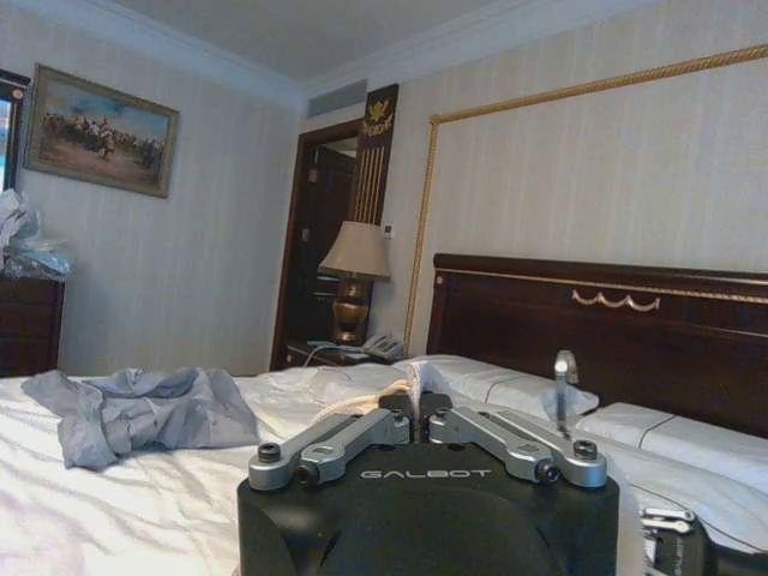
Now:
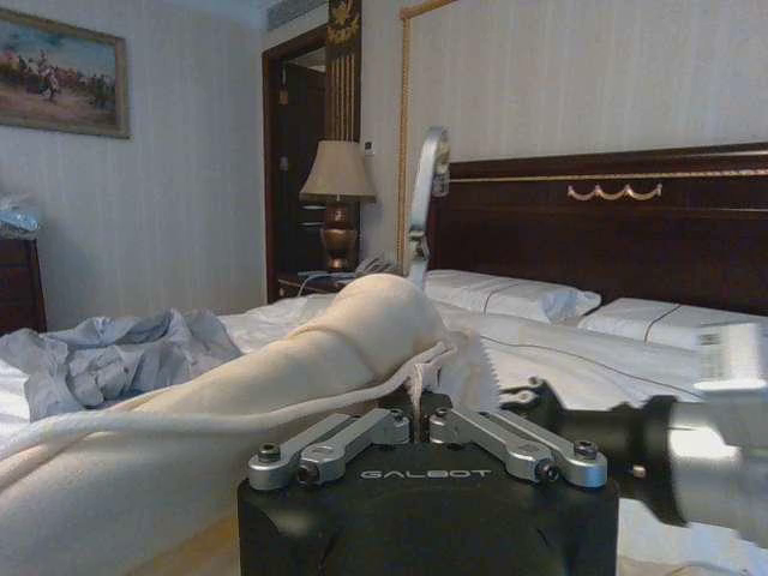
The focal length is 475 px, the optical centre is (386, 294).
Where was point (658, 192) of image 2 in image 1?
[656, 306]
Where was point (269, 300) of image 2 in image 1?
[272, 365]
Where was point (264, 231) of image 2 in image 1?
[277, 296]
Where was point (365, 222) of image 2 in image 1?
[377, 300]
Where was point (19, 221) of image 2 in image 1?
[54, 263]
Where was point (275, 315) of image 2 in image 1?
[285, 382]
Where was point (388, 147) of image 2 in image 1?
[406, 233]
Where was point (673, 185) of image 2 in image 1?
[670, 301]
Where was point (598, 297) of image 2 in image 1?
[596, 398]
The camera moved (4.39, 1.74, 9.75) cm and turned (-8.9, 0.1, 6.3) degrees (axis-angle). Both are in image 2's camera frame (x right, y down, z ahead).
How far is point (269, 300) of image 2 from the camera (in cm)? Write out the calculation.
Match in image 1: (272, 365)
Lens distortion: small
With the camera's turn undone = (272, 365) rotated by (8.9, -0.1, -6.3) degrees = (277, 303)
Shift in x = 277 - 269 = 8 px, too small to triangulate
Estimated depth ≈ 385.4 cm
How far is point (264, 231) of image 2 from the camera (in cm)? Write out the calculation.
Match in image 1: (277, 296)
Lens distortion: small
With the camera's turn undone = (277, 296) rotated by (8.9, -0.1, -6.3) degrees = (272, 234)
Shift in x = 272 - 264 = 8 px, too small to triangulate
Estimated depth ≈ 376.5 cm
